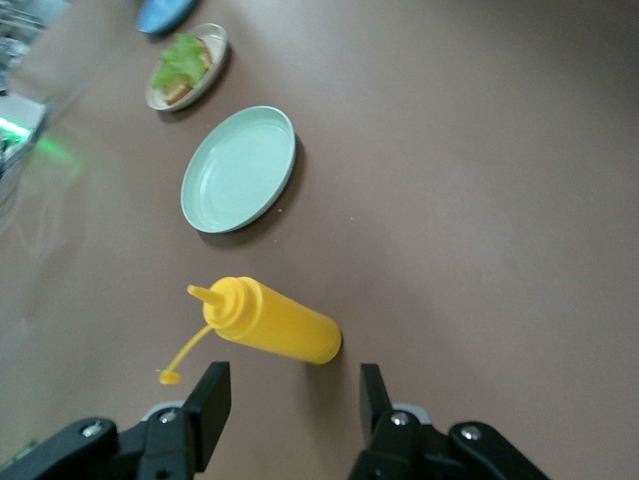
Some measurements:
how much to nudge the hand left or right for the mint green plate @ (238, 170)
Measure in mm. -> left: 105
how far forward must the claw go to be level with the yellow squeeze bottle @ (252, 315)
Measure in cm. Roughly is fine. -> 11
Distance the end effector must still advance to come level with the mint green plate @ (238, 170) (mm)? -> 407
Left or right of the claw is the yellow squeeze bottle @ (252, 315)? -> left
